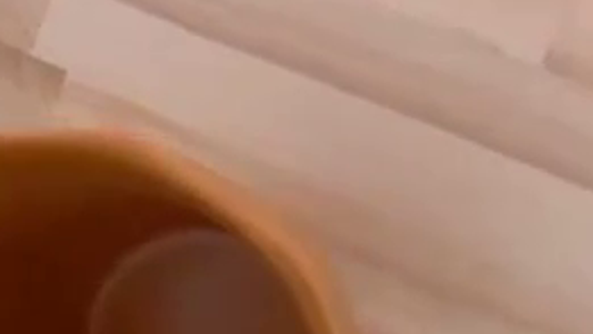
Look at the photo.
Question: i need the depth for the spot at (407, 305)
Answer: 7.2 in

Question: Are the camera and the spot at (110, 214) separated by more than 10 in?
Answer: no

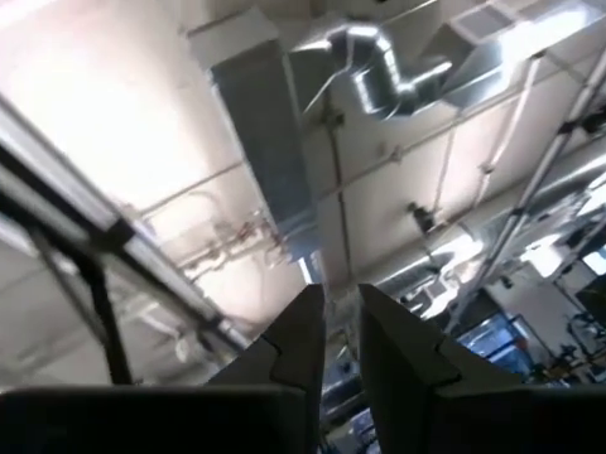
Question: i need the depth for the spot at (509, 102)
Answer: 126.3 in

Question: Are the camera and the spot at (486, 157) separated by more than 60 in?
Answer: yes

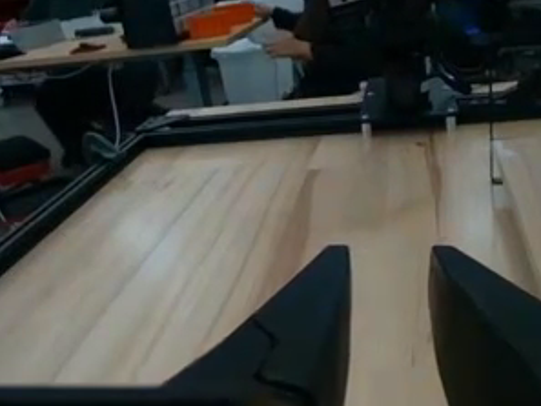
Question: i need the depth for the spot at (20, 33)
Answer: 101.9 in

Question: Are the camera and the spot at (217, 13) separated by more than 53 in?
Answer: yes

